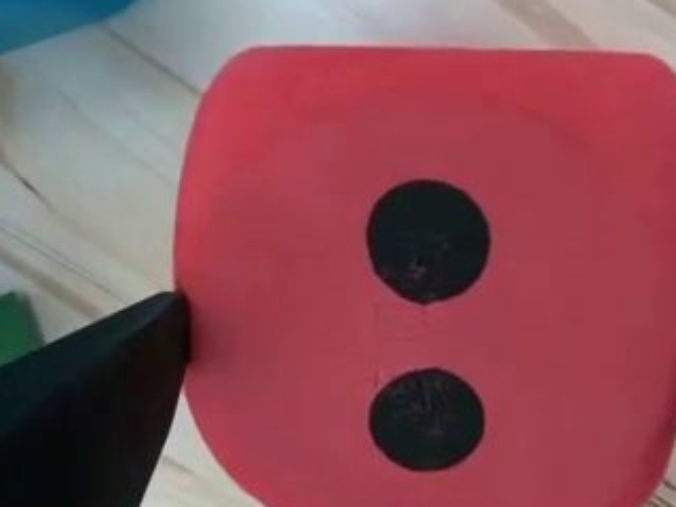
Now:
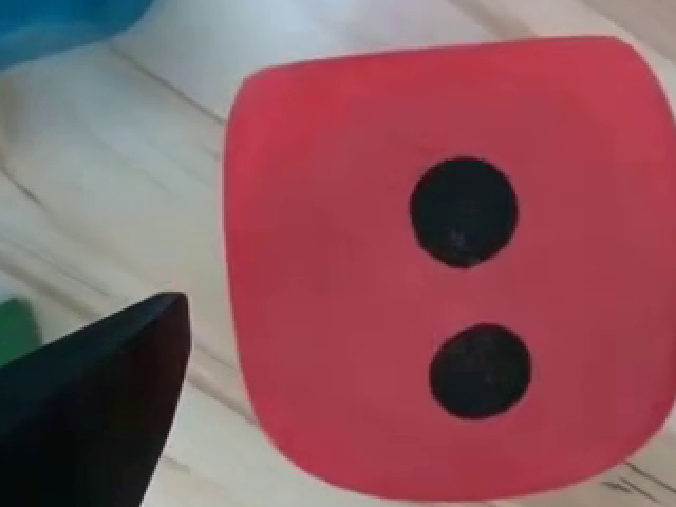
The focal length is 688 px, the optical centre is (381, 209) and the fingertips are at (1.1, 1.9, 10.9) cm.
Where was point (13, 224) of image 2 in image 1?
[13, 217]
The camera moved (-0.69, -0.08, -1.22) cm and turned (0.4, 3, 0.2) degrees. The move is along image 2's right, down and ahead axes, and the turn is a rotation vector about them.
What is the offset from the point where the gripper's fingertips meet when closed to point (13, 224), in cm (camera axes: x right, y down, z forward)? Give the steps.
Same point in image 1: (13, 217)
Lens distortion: small
With the camera's turn undone = (13, 217) rotated by (-0.4, -3, -0.2) degrees = (-35, 224)
Shift in x = -35 - 13 = -48 px
Pixels from centre = -35 - 381 = -416 px
Depth = (focal length * move right - pixels from centre * move ahead) / shift = (688 * (-0.69) - (-416) * (-1.22)) / (-48) = (-474.72 - 507.52) / (-48) = -982.24 / (-48) = 20.5 cm
Right of the camera = (x - centre x) * depth / focal length = (13 - 381) * 20.5 / 688 = -11.0 cm
Down from the camera = (y - centre y) * depth / focal length = (224 - 209) * 20.5 / 688 = 0.4 cm
Offset = (right, down, depth) - fingertips = (-11.0, 0.4, 20.5) - (1.1, 1.9, 10.9) = (-12.1, -1.5, 9.6) cm
Between the fingers? no
